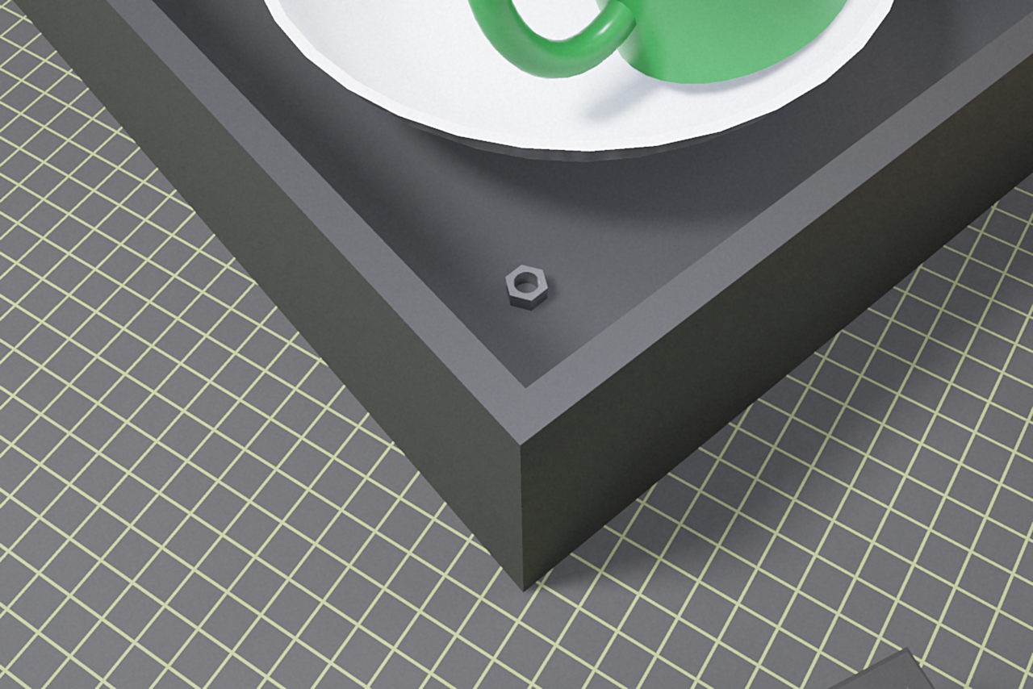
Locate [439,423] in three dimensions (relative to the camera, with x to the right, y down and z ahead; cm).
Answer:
(-1.5, 1.5, 20.4)

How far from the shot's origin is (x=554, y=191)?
287mm

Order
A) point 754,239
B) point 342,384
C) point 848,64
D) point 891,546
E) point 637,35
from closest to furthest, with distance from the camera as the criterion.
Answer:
point 754,239
point 891,546
point 342,384
point 637,35
point 848,64

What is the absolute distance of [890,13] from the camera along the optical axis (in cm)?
32.0

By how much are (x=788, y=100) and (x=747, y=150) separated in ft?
0.150

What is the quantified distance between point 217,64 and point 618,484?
0.591ft

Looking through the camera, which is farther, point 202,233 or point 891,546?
point 202,233

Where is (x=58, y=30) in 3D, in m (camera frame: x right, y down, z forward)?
(-0.128, -0.088, 0.295)

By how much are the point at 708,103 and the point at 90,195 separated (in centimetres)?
17.2

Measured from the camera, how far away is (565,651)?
22.6cm

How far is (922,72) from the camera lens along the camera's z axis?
1.010 feet

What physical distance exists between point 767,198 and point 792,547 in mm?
97

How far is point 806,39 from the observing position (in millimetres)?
278

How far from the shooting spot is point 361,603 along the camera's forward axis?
0.232m

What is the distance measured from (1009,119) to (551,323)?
114 mm

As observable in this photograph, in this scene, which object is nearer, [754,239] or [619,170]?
[754,239]

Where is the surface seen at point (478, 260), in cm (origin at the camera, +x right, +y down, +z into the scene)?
(-1.0, -2.2, 27.5)

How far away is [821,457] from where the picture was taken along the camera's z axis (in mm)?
249

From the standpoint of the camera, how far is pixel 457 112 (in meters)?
0.289

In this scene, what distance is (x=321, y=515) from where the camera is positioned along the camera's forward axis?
0.796ft

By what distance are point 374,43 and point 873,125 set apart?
142 millimetres

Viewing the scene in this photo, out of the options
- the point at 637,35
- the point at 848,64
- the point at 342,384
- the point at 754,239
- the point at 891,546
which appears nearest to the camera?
the point at 754,239

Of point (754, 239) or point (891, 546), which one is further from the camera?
point (891, 546)
